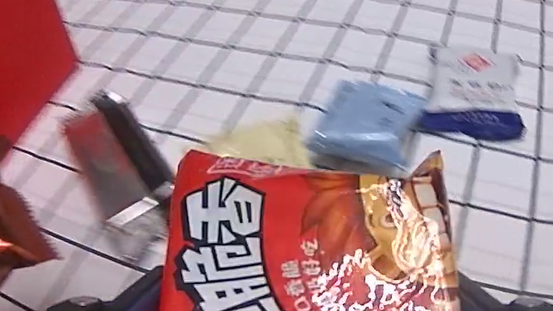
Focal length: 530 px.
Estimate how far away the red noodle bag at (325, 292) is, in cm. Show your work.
Physical size ≈ 7.0 cm
Edge pixels: (160, 290), (457, 294)
Size in pixels = √((457 - 160)² + (294 - 290)²) = 297 px
Depth = focal length × physical size / size in pixels = 530 × 7.0 / 297 = 12.5 cm
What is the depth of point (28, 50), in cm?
32.4
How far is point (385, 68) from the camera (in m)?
0.363
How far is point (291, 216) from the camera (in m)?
0.133
